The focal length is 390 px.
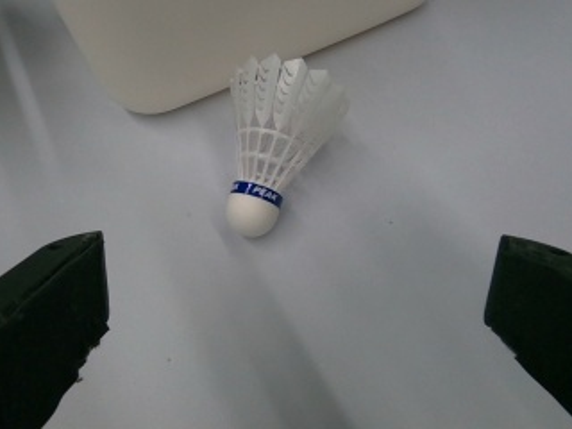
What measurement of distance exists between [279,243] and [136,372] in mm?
89

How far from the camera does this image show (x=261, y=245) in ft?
0.644

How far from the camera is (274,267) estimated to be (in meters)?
0.191

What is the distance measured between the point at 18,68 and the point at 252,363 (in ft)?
0.847

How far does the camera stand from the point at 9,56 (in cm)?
26.6

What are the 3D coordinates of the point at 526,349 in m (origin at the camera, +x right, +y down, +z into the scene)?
(0.048, 0.027, 0.082)

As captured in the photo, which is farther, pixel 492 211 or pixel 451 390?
pixel 492 211

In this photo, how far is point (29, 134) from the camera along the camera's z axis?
0.230m

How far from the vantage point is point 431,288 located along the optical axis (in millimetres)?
187

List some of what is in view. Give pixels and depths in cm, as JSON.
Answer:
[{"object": "shuttlecock", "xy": [272, 149], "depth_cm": 18.2}, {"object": "bin", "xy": [236, 45], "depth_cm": 21.3}]

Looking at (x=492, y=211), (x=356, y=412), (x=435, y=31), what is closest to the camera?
(x=356, y=412)

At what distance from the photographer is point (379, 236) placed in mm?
200

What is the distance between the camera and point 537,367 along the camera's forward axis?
0.080 metres

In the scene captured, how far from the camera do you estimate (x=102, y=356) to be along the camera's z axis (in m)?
0.169

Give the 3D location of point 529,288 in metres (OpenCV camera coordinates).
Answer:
(0.048, 0.015, 0.079)

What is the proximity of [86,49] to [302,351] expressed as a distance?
17.9 centimetres

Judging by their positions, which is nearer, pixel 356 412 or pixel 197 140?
pixel 356 412

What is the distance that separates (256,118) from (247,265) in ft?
0.233
